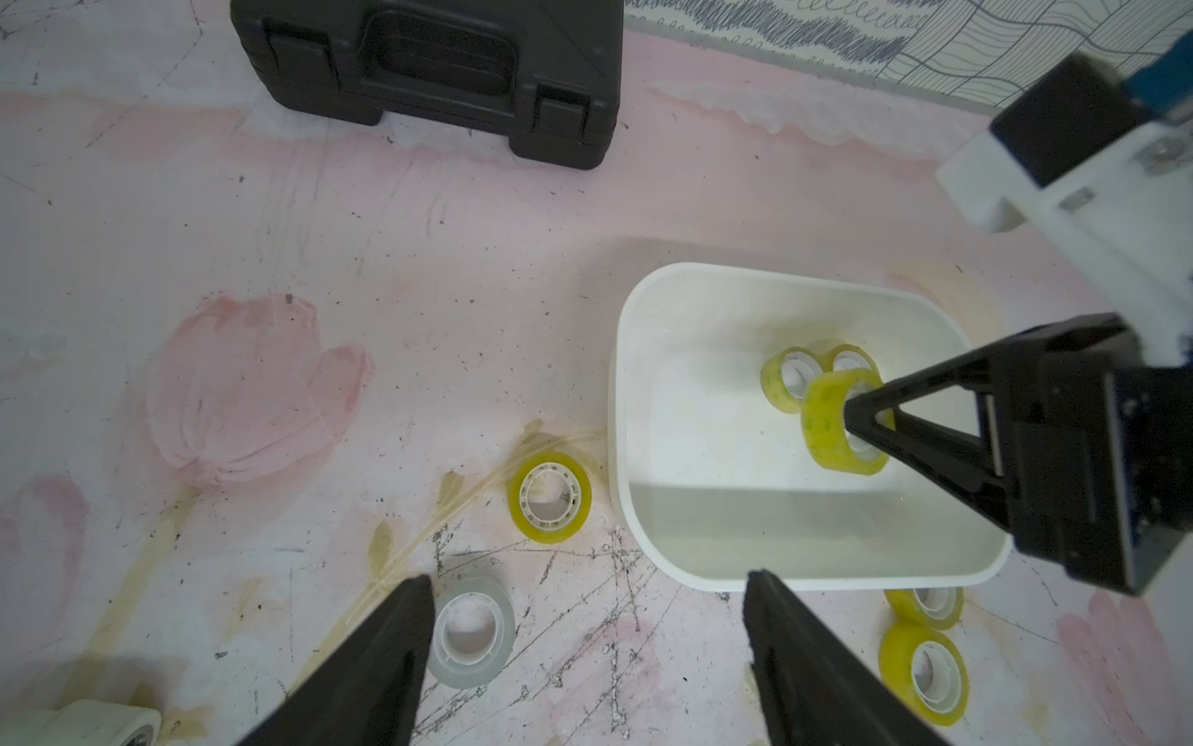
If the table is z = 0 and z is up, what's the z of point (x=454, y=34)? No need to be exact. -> 0.05 meters
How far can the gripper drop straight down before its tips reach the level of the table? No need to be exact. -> 0.16 meters
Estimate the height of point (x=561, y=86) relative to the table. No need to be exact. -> 0.06 meters
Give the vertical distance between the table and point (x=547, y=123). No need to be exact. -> 0.04 meters
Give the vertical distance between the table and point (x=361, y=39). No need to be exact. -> 0.06 meters
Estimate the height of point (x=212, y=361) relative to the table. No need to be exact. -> 0.00 meters
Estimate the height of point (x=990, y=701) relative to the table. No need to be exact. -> 0.00 meters
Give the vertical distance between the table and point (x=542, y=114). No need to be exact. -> 0.05 meters
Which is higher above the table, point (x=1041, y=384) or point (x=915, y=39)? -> point (x=1041, y=384)
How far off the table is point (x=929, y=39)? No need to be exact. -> 0.03 meters
